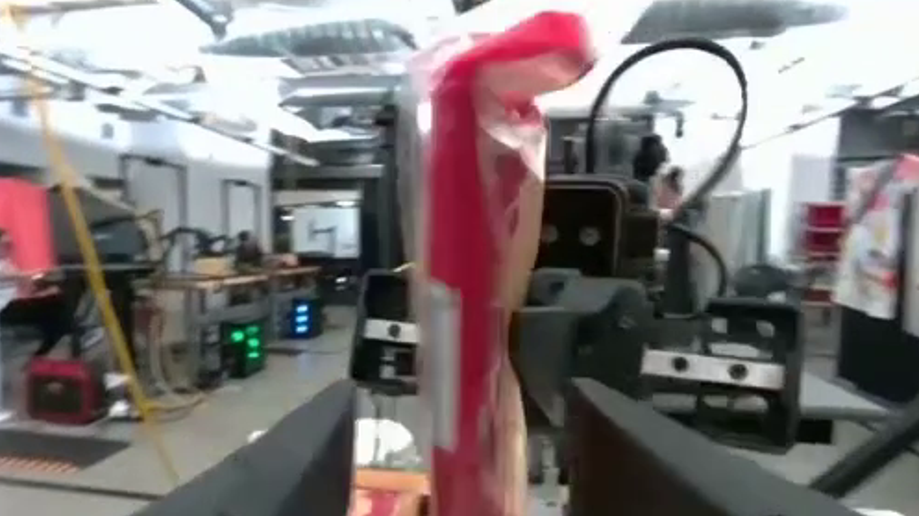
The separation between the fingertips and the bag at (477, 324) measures 2 centimeters.
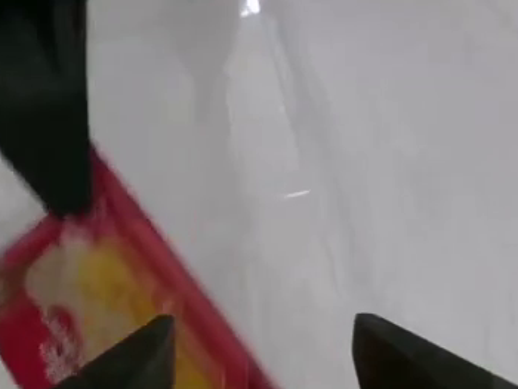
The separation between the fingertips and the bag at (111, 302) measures 7 centimeters.
